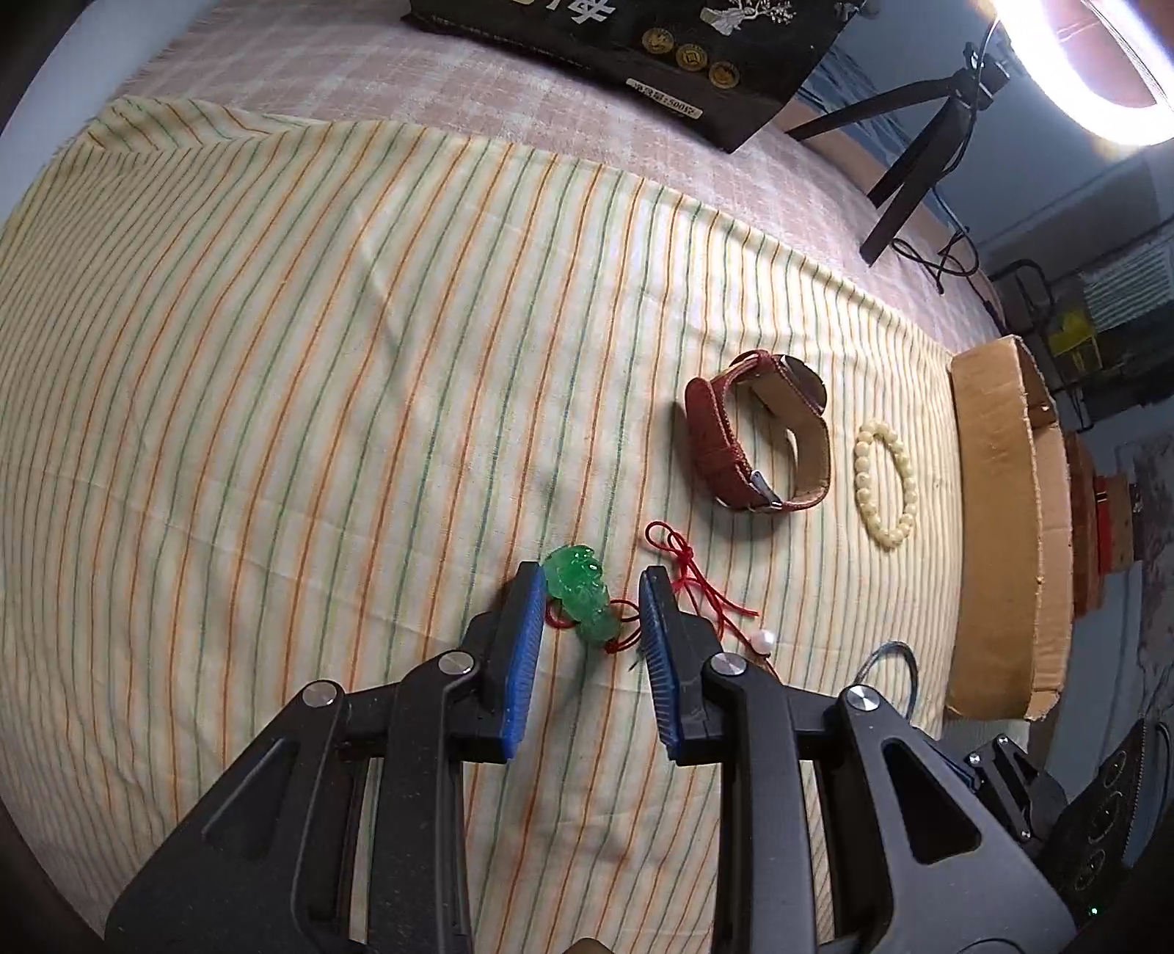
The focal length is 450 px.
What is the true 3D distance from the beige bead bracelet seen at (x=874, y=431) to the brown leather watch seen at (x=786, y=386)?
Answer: The straight-line distance between the beige bead bracelet seen at (x=874, y=431) and the brown leather watch seen at (x=786, y=386) is 3.2 inches.
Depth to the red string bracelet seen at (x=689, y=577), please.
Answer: Measured from the camera, the red string bracelet seen at (x=689, y=577) is 5.5 inches away.
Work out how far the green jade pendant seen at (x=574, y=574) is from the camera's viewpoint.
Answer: The distance from the camera to the green jade pendant seen at (x=574, y=574) is 4.9 inches.
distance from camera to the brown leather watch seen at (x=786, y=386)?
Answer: The brown leather watch seen at (x=786, y=386) sits 6.1 inches from the camera.
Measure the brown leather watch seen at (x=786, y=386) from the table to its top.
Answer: The brown leather watch seen at (x=786, y=386) rises 0.8 inches from the table.
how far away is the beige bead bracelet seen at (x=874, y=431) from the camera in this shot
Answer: The picture puts the beige bead bracelet seen at (x=874, y=431) at a depth of 7.6 inches.
